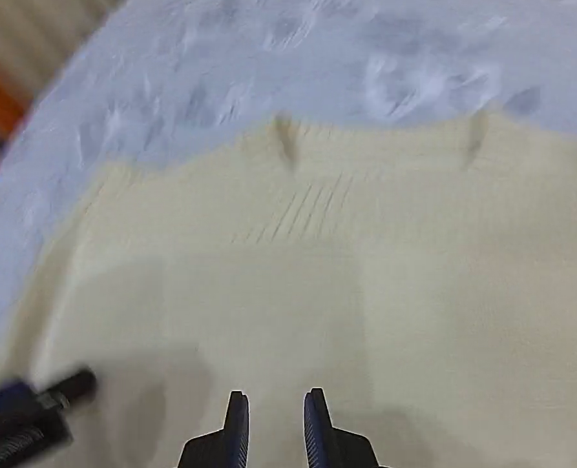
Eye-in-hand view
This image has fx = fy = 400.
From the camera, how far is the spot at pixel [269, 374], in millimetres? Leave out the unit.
177
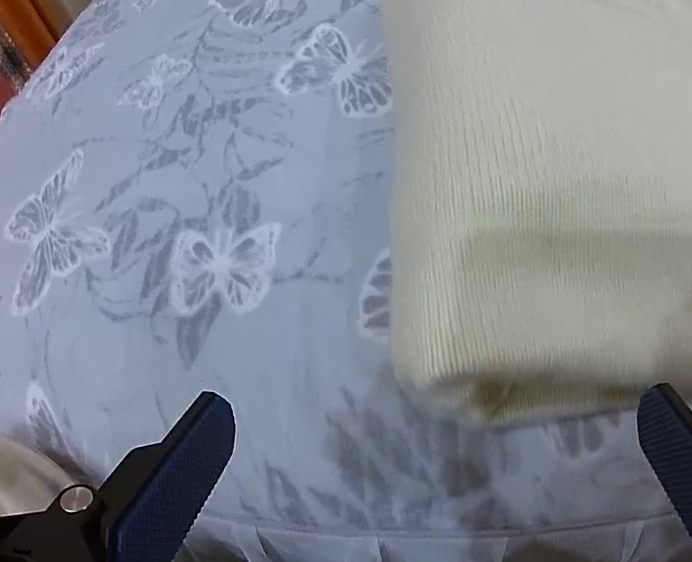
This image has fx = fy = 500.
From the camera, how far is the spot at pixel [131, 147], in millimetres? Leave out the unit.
336
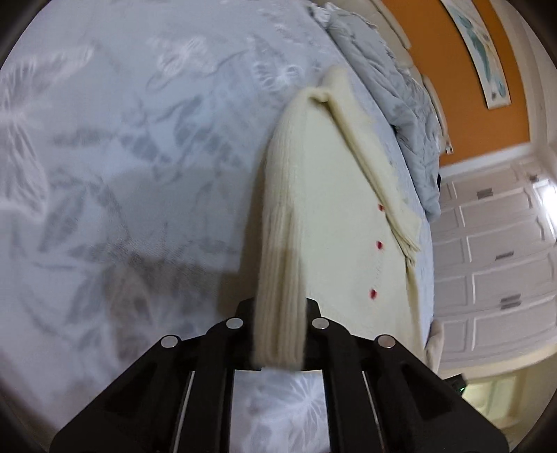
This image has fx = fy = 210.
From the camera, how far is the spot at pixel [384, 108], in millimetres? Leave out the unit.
815
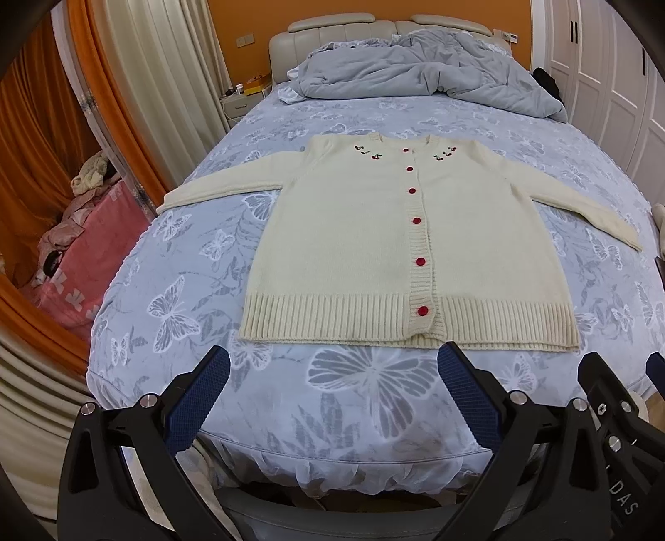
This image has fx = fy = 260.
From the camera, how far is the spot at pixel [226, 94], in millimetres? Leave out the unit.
1631
